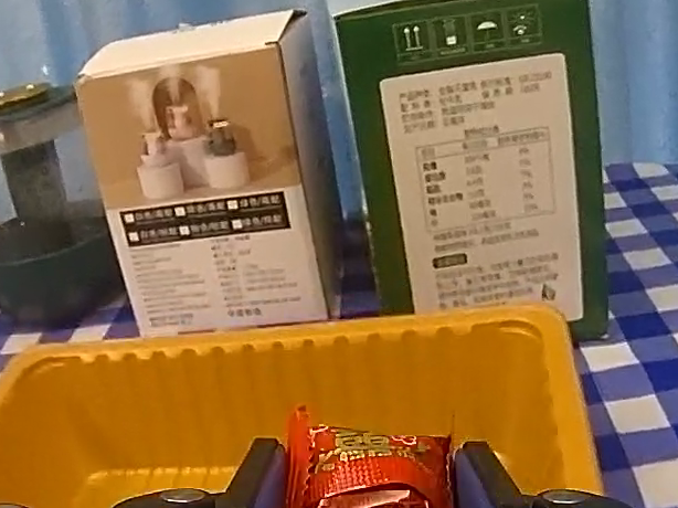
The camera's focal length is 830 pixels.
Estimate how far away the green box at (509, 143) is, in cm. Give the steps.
True span ≈ 12.3 cm
Edges: (358, 156), (597, 136)
Span in the image = sqrt((597 - 358)^2 + (156 - 136)^2) = 240 px
Depth = focal length * true span / span in the image = 830 * 12.3 / 240 = 42.5 cm
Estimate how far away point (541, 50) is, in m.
0.392
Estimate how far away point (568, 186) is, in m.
0.422
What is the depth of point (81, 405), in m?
0.398
